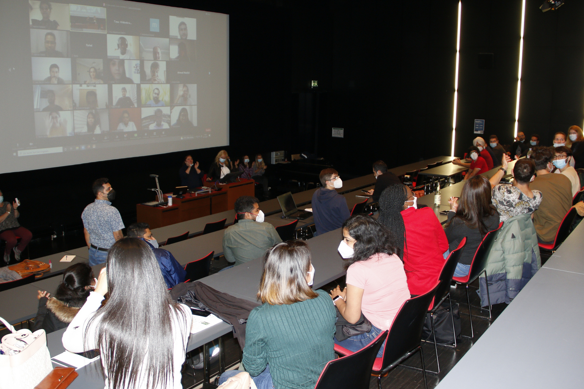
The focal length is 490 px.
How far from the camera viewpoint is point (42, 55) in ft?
23.3

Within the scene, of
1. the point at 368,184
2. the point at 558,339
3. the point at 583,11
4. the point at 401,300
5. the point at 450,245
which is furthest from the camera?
the point at 583,11

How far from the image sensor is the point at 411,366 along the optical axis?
3633mm

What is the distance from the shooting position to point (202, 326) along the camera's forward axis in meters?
2.60

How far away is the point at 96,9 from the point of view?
25.1 ft

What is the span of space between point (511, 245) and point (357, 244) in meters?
1.82

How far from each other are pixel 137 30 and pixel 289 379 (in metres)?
7.52

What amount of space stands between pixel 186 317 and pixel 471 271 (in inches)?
98.0

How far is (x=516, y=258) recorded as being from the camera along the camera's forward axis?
158 inches

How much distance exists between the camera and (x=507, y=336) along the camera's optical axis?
6.73 ft

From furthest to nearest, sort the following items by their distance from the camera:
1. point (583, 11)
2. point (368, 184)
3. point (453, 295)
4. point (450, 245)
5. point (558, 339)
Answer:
1. point (583, 11)
2. point (368, 184)
3. point (453, 295)
4. point (450, 245)
5. point (558, 339)

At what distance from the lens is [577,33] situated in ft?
33.7

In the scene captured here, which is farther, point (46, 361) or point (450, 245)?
point (450, 245)

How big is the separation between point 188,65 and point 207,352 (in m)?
7.01

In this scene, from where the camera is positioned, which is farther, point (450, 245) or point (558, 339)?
point (450, 245)

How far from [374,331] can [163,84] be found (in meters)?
7.11

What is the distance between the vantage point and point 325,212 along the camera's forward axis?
5255mm

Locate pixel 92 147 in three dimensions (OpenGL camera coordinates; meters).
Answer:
(-3.31, 0.78, -8.06)

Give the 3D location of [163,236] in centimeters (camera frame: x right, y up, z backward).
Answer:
(-143, -47, -547)

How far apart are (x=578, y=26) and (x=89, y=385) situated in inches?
452

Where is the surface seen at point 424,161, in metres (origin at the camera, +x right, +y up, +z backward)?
(2.82, 0.69, -10.42)

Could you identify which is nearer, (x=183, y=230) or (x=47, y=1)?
(x=183, y=230)

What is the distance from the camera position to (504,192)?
169 inches
